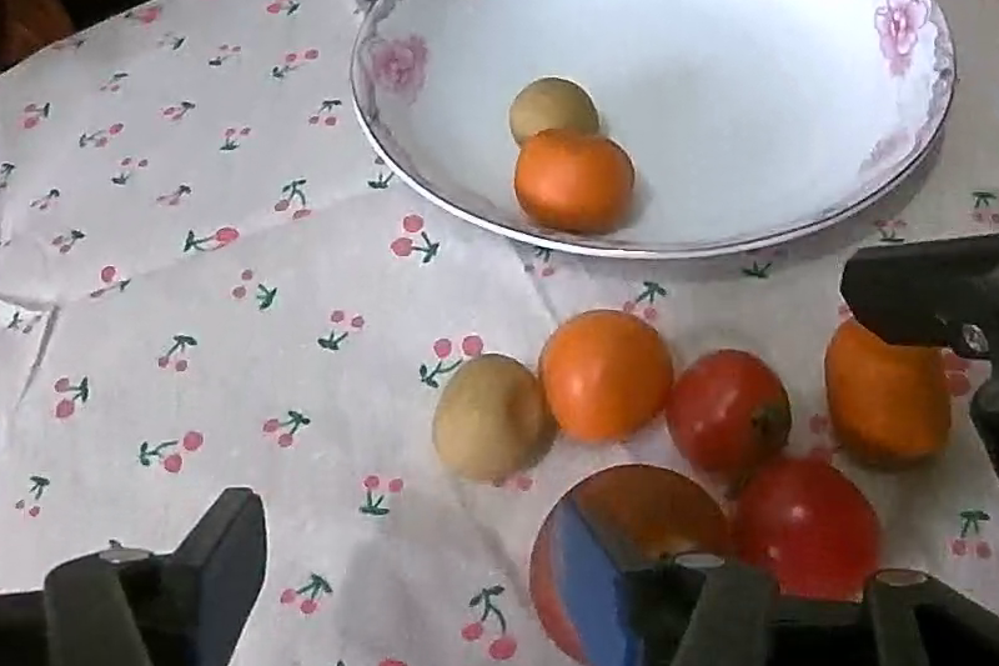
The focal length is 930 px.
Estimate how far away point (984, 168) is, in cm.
24.3
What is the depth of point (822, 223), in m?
0.21
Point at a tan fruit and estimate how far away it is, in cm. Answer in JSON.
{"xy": [556, 111], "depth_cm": 25.7}
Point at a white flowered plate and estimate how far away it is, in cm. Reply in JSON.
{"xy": [912, 18], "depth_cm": 24.7}
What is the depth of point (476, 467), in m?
0.21
